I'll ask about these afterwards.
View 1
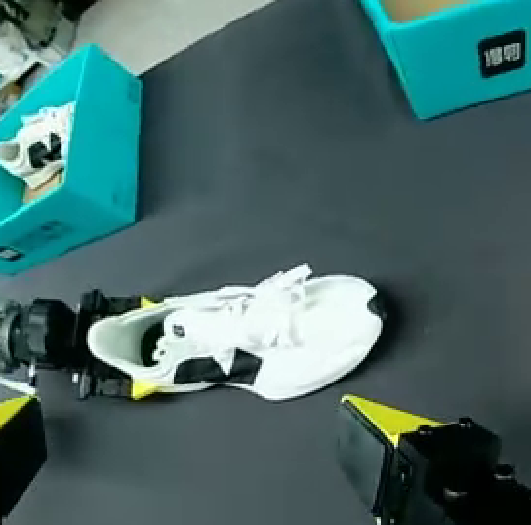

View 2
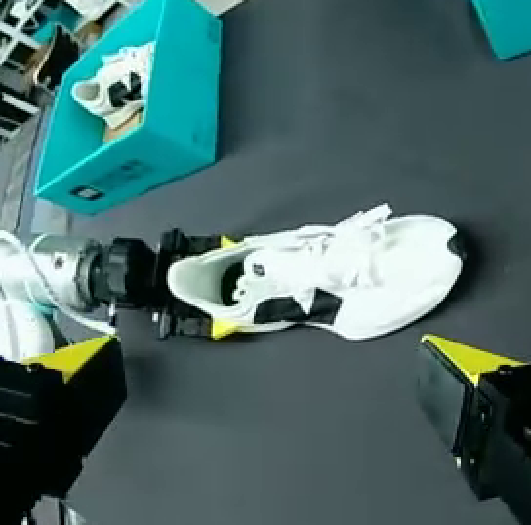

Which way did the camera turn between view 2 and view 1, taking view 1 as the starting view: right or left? left
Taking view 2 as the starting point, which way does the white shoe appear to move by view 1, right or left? left
